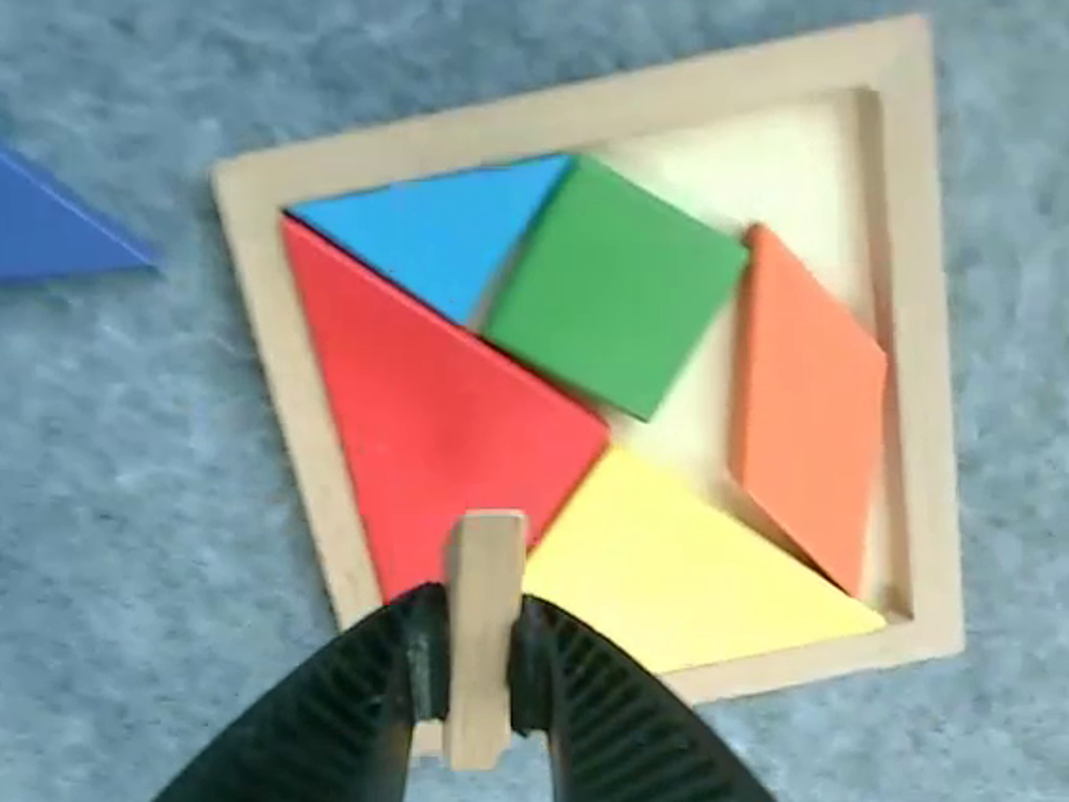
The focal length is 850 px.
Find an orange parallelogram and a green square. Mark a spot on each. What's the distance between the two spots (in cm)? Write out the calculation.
Orange parallelogram: at (810, 407), depth ≈ 15.7 cm
Green square: at (615, 284), depth ≈ 14.8 cm
Gap in the image plane ≈ 4.2 cm
Depth gap = 15.7 - 14.8 = 0.9 cm
Distance = √(gap in the image plane² + depth gap²) = √(4.2² + 0.9²) = 4.3 cm
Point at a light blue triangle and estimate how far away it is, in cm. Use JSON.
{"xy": [438, 216], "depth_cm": 14.4}
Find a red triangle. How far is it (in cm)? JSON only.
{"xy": [438, 417], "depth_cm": 15.4}
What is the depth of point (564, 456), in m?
0.16
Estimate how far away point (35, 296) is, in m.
0.15
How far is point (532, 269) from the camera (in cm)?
14.6
